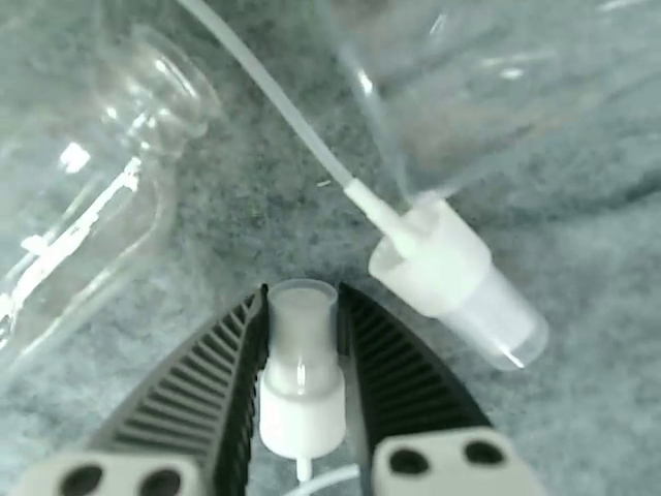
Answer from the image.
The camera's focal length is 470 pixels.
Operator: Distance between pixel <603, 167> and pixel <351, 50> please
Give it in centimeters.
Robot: Approx. 6.0 centimeters.
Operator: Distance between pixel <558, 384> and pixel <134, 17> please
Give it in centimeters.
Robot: Approx. 14.0 centimeters.
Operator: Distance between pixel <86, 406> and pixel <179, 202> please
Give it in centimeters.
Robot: Approx. 7.8 centimeters.
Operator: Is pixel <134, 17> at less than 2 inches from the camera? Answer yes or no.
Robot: No.
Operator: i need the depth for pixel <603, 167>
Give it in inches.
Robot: Approx. 4.0 inches.
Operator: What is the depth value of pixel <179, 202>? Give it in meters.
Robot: Approx. 0.108 meters.
